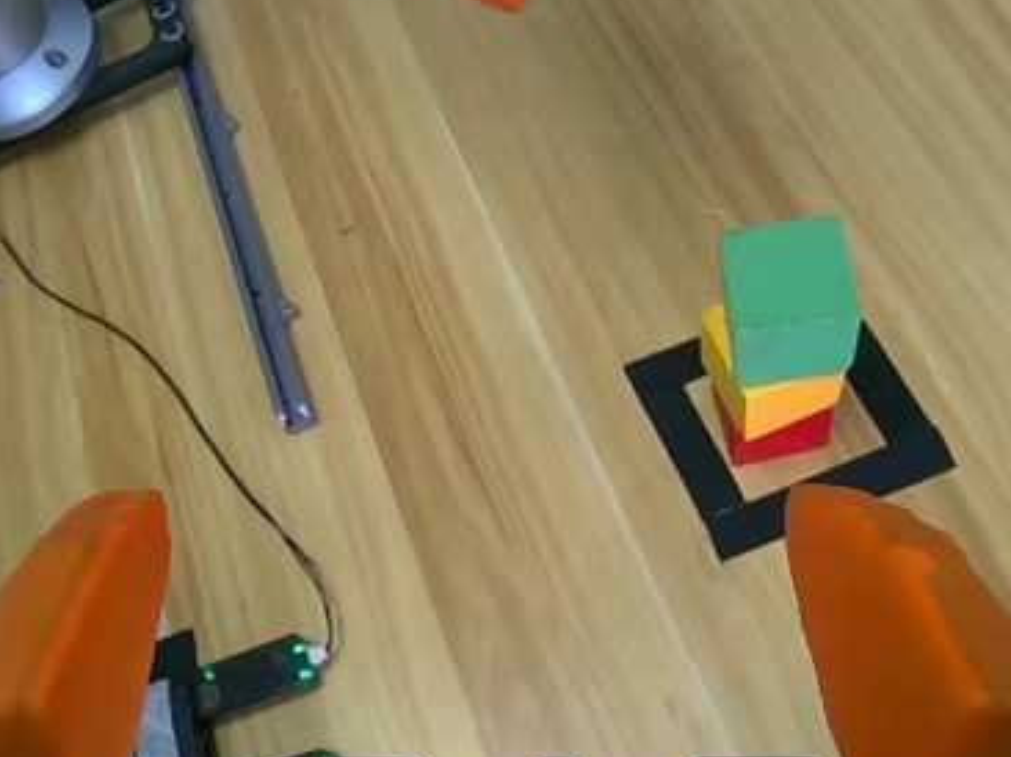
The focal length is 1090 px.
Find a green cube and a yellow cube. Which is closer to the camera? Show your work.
Green cube: pixel (788, 269), depth ≈ 35.8 cm
Yellow cube: pixel (772, 407), depth ≈ 39.7 cm
Compare the depths: 35.8 < 39.7
Closer: green cube
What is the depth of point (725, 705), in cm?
42.5
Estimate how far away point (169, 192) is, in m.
0.605
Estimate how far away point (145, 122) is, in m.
0.631
